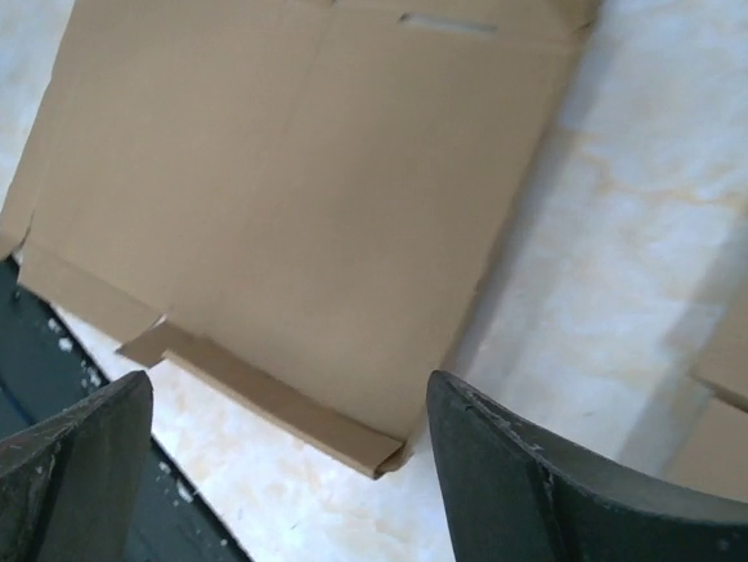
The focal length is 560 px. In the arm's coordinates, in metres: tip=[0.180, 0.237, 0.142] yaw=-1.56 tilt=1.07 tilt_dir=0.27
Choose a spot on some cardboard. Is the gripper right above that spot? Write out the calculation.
Cardboard: pixel (746, 462)
Going straight down, the gripper lands at: (404, 383)
Gap right in the image ≈ 0.123 m
Gap up in the image ≈ -0.025 m
Image right, in the arm's axes = (cos(yaw), sin(yaw)) = (cos(-1.56), sin(-1.56)) = (0.011, -1.000)
Image up, in the arm's axes = (-sin(yaw), cos(yaw)) = (1.000, 0.011)
Move = gap right · image right + gap up · image up = 0.123 · (0.011, -1.000) + (-0.025) · (1.000, 0.011) = (-0.024, -0.123) m
New position = tip + move = (0.180, 0.237) + (-0.024, -0.123) = (0.156, 0.114) m
Distance to move = √((-0.024)² + (-0.123)²) = 0.125 m
Lined up (within 0.02 m)? 0.125 ≥ 0.02, so no
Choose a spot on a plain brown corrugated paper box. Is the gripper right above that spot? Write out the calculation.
Plain brown corrugated paper box: pixel (278, 155)
Going straight down, the gripper lands at: (404, 383)
Gap right in the image ≈ -0.066 m
Gap up in the image ≈ 0.123 m
Image right, in the arm's axes = (cos(yaw), sin(yaw)) = (cos(-1.56), sin(-1.56)) = (0.011, -1.000)
Image up, in the arm's axes = (-sin(yaw), cos(yaw)) = (1.000, 0.011)
Move = gap right · image right + gap up · image up = -0.066 · (0.011, -1.000) + 0.123 · (1.000, 0.011) = (0.122, 0.067) m
New position = tip + move = (0.180, 0.237) + (0.122, 0.067) = (0.302, 0.304) m
Distance to move = √(0.122² + 0.067²) = 0.139 m
Lined up (within 0.02 m)? 0.139 ≥ 0.02, so no
